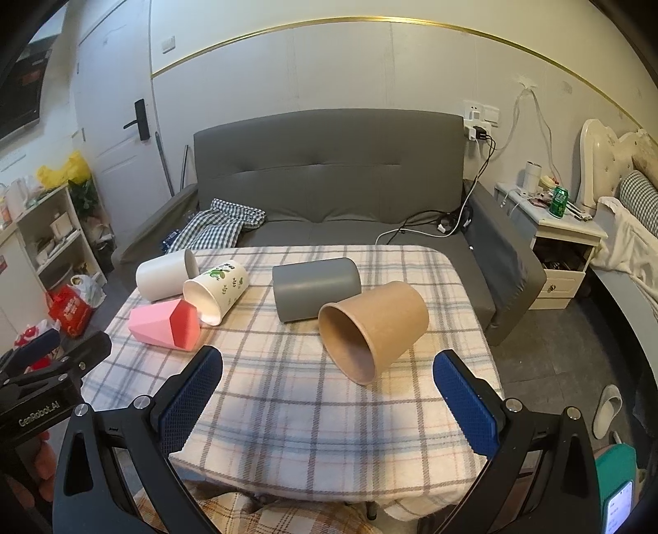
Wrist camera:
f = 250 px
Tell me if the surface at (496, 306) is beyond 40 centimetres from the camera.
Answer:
yes
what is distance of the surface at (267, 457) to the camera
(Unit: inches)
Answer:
7.1
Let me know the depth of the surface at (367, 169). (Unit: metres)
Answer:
0.872
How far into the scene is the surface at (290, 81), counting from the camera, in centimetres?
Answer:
79.8
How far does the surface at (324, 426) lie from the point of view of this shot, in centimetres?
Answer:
20.7
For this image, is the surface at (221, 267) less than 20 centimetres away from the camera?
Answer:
no
